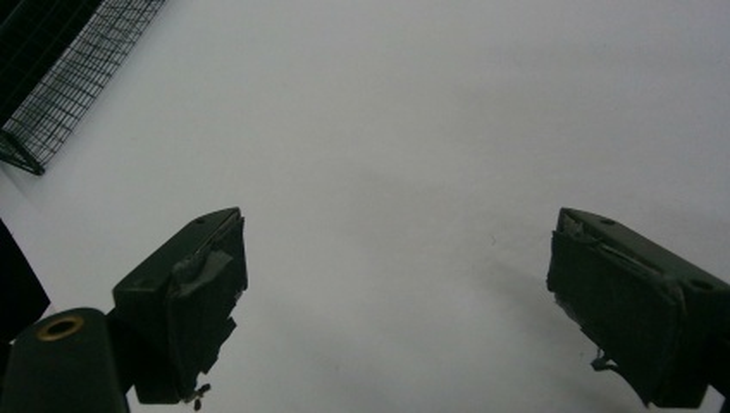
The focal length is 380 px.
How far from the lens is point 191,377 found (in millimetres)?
68

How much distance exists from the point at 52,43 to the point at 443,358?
546 mm

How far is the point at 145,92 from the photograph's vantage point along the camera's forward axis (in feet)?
1.039

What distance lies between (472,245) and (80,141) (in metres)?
0.359

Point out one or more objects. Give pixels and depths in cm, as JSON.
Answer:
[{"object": "basket", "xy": [68, 95], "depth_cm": 38.6}]

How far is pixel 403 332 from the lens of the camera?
0.483 ft

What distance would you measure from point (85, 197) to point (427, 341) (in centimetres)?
29.4

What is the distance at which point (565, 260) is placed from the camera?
0.087 metres

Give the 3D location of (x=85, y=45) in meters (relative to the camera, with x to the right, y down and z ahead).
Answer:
(-0.312, -0.180, 0.416)

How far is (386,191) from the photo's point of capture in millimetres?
175

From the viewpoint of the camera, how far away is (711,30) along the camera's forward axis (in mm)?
138

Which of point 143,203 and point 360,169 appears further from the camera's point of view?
point 143,203

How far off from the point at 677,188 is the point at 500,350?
0.265ft

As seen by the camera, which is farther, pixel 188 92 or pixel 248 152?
pixel 188 92

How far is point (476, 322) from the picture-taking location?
137mm

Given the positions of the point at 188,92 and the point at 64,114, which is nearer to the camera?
the point at 188,92

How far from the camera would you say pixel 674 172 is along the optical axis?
12.7cm

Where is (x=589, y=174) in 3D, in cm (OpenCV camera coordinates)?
(8.4, -1.2, 13.9)
